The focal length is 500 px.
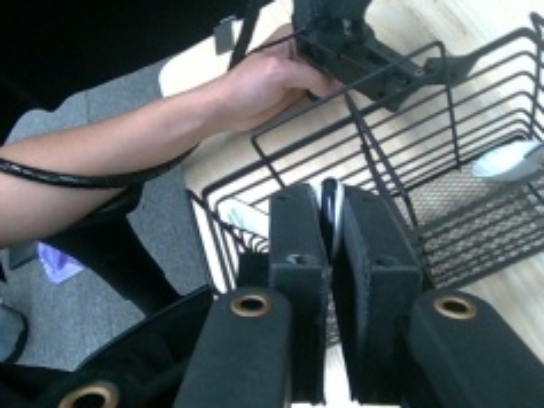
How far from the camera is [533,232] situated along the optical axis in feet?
1.084

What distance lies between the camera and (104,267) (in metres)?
0.588

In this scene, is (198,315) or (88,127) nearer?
(88,127)

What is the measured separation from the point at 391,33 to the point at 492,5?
0.089 meters

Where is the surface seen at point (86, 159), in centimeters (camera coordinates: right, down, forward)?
(-15.3, -3.7, 40.8)

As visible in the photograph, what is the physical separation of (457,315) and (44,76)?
1439mm

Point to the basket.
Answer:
(496, 85)

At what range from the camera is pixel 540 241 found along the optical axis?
32.7cm

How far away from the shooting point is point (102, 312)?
1.236 metres

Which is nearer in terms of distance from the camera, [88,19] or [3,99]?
[88,19]

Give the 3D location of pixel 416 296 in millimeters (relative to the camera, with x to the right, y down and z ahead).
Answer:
(22, 14, 77)

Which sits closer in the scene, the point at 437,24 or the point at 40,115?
the point at 437,24

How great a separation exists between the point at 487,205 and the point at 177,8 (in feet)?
3.539

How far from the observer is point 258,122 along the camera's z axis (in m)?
0.434

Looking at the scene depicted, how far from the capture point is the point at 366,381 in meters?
0.081

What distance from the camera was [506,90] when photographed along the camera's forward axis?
39.2 centimetres

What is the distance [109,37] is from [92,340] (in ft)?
2.484

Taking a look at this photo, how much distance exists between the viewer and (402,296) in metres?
0.077
